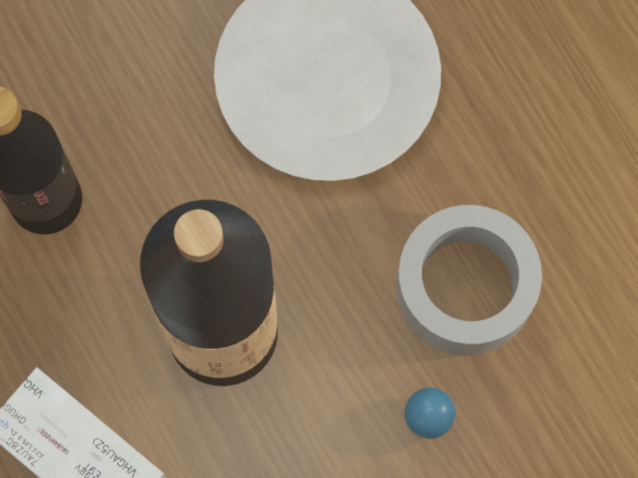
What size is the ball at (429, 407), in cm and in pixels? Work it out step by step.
True size ≈ 3.9 cm
Endpoints: (429, 387), (429, 438)
Size in the image = 438 − 387 = 51 px
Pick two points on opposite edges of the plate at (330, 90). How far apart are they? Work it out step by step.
True size ≈ 18.2 cm
Endpoints: (216, 90), (439, 90)
Size in the image = 439 − 216 = 223 px
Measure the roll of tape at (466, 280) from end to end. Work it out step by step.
True size ≈ 11.8 cm
Endpoints: (433, 347), (500, 213)
Size in the image = √((500 − 433)² + (347 − 213)²) = 150 px
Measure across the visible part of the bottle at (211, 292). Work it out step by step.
True size ≈ 8.3 cm
Endpoints: (151, 303), (273, 282)
Size in the image = √((273 − 151)² + (303 − 282)²) = 124 px
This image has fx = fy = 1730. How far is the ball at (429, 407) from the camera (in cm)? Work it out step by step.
Depth = focal length × true size ÷ size in the image = 1730 × 3.9 ÷ 51 = 132.3 cm
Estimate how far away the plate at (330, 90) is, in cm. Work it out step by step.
Depth = focal length × true size ÷ size in the image = 1730 × 18.2 ÷ 223 = 141.2 cm
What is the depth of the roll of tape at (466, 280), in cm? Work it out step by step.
Depth = focal length × true size ÷ size in the image = 1730 × 11.8 ÷ 150 = 136.1 cm
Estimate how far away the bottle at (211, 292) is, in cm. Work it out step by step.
Depth = focal length × true size ÷ size in the image = 1730 × 8.3 ÷ 124 = 115.8 cm
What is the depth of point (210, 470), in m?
1.353
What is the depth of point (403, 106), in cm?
141.8
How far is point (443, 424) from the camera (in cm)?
132.8
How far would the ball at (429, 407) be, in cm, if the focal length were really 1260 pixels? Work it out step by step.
Depth = focal length × true size ÷ size in the image = 1260 × 3.9 ÷ 51 = 96.4 cm
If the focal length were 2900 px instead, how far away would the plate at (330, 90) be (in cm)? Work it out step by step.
Depth = focal length × true size ÷ size in the image = 2900 × 18.2 ÷ 223 = 236.7 cm
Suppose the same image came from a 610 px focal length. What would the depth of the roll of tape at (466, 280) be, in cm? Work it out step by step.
Depth = focal length × true size ÷ size in the image = 610 × 11.8 ÷ 150 = 48.0 cm
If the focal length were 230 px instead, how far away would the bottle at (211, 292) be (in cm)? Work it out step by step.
Depth = focal length × true size ÷ size in the image = 230 × 8.3 ÷ 124 = 15.4 cm
